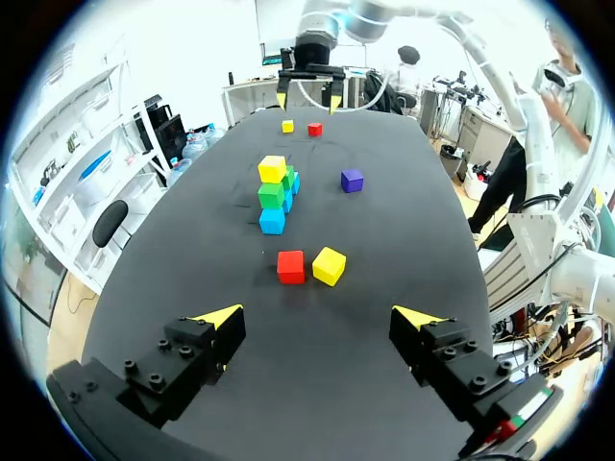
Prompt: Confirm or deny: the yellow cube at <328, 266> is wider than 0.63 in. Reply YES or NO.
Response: YES.

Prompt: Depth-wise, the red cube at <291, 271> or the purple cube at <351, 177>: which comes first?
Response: red cube

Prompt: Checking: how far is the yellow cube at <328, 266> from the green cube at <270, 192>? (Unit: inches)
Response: 5.1

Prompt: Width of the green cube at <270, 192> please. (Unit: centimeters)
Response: 3.6

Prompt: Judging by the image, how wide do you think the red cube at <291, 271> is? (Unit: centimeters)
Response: 3.2

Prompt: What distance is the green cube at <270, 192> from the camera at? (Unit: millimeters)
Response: 275

